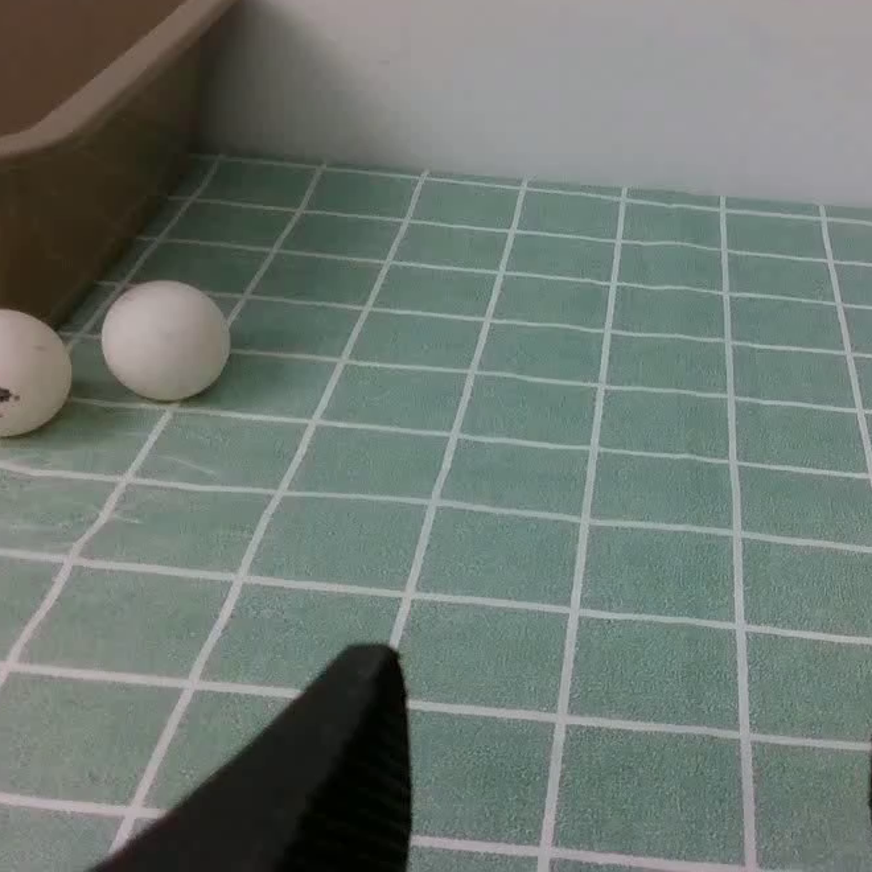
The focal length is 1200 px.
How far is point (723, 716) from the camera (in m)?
0.320
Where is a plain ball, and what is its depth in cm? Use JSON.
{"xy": [165, 325], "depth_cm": 39.3}
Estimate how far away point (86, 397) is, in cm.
41.3
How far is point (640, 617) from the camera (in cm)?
34.8
